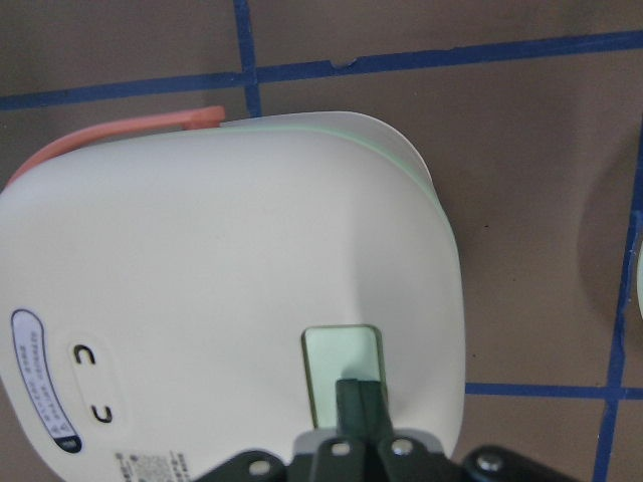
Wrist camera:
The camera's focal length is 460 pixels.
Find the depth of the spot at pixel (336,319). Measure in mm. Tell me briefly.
The depth of the spot at pixel (336,319) is 145mm.

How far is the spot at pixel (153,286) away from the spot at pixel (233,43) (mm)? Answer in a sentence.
The 3D distance between the spot at pixel (153,286) and the spot at pixel (233,43) comes to 203mm.

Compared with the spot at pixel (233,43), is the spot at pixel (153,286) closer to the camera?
yes

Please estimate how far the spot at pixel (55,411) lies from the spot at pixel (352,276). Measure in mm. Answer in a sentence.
The actual distance between the spot at pixel (55,411) and the spot at pixel (352,276) is close to 129mm.

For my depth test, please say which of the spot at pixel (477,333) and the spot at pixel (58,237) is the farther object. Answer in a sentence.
When the spot at pixel (477,333) and the spot at pixel (58,237) are compared by camera distance, the farther is the spot at pixel (477,333).

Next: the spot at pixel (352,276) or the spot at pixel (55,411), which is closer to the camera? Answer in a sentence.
Comparing the spot at pixel (352,276) and the spot at pixel (55,411), the smaller distance from the camera belongs to the spot at pixel (352,276).

